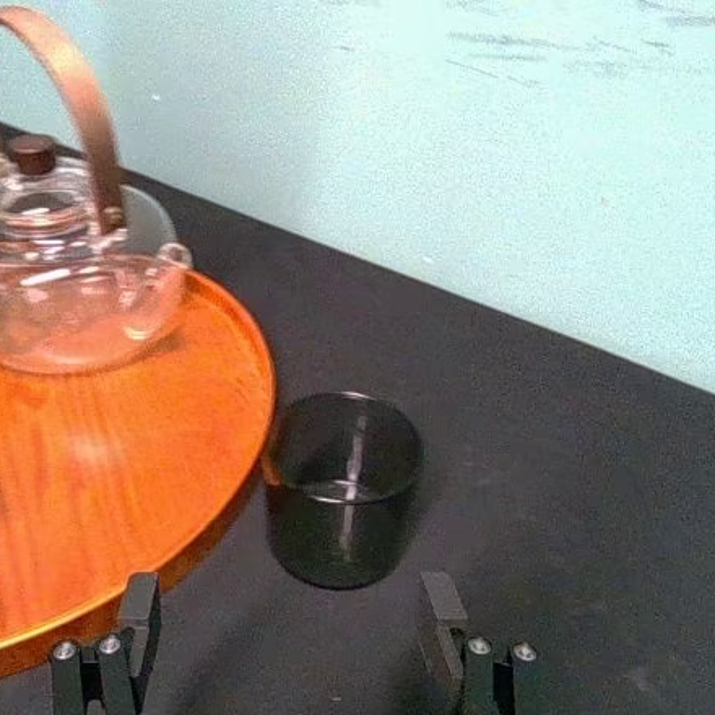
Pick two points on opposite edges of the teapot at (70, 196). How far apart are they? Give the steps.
True size ≈ 16.8 cm
Endpoints: (62, 372), (77, 49)
Apparent size = √((77 − 62)² + (372 − 49)²) = 323 px
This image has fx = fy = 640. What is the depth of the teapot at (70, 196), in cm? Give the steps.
Distance = focal length × true size ÷ apparent size = 640 × 16.8 ÷ 323 = 33.3 cm
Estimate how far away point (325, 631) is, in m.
0.26
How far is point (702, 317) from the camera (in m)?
0.36
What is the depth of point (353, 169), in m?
0.47
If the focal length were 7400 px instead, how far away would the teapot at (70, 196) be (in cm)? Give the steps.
Distance = focal length × true size ÷ apparent size = 7400 × 16.8 ÷ 323 = 384.9 cm
